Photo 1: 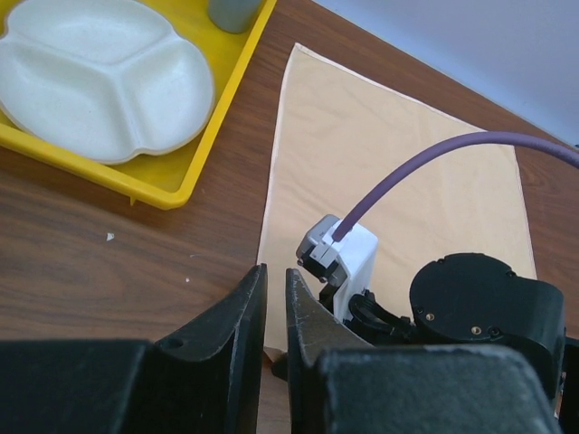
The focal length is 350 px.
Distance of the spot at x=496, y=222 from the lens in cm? 59.9 cm
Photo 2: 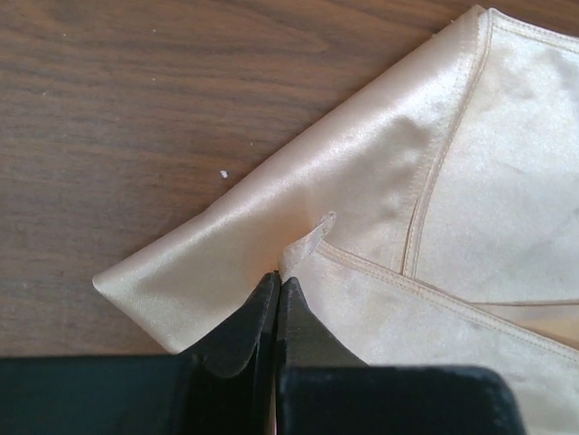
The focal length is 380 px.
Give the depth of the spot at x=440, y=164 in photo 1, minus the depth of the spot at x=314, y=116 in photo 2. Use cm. 39.9 cm
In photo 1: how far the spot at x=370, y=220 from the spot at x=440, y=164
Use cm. 19.5 cm
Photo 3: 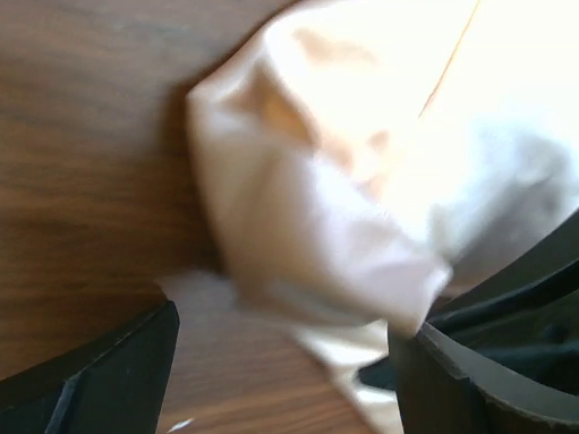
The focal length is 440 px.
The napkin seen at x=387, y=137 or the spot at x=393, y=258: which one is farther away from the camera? The napkin seen at x=387, y=137
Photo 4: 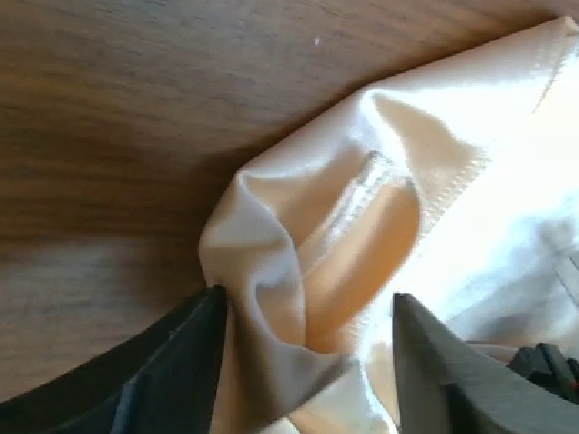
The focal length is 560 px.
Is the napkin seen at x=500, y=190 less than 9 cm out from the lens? No
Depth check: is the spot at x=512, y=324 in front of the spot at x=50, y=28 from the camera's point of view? No
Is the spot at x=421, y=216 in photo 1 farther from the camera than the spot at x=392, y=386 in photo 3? Yes
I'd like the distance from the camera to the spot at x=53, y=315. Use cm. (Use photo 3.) 13.5 cm
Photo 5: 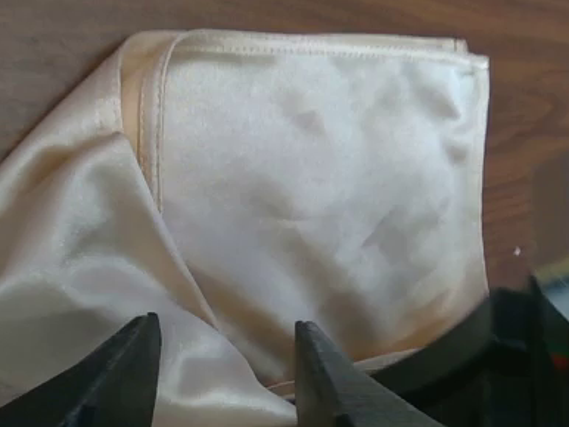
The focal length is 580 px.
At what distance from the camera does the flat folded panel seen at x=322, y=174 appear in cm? 25.5 cm
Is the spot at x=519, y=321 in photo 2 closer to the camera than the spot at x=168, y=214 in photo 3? No
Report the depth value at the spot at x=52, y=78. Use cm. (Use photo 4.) 13.5 cm
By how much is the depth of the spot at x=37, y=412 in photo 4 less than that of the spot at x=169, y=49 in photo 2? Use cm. 10.3 cm
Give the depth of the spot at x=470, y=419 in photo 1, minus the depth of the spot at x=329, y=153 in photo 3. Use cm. -13.2 cm
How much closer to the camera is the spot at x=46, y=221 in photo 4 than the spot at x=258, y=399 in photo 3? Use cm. 3.6 cm
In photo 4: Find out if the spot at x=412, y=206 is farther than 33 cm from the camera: No
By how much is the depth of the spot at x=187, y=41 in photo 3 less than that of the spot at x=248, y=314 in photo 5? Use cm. 11.0 cm
